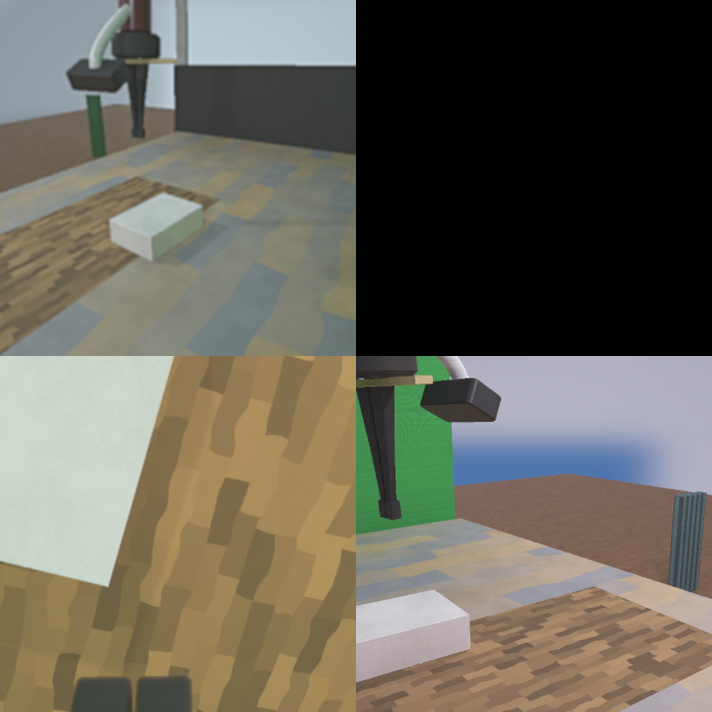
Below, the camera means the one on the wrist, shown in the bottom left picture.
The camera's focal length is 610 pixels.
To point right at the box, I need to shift 4 cm to the left and 1 cm up.
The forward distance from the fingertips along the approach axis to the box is 10 cm.
